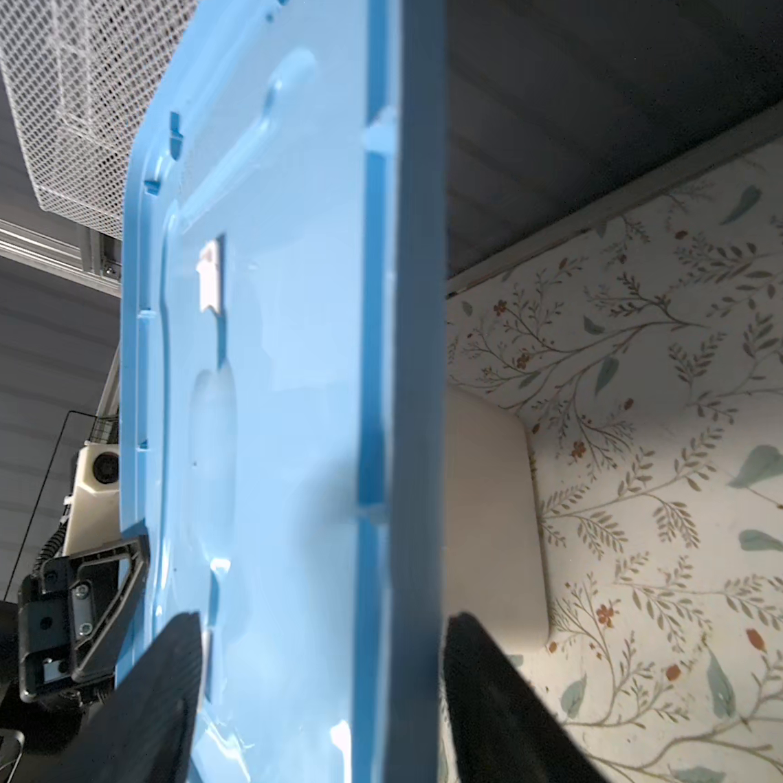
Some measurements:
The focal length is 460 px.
hand-cam up/down offset from the gripper's centerline to the blue lid: Up 7 cm.
the blue lid approach-axis distance ahead of gripper: 6 cm.
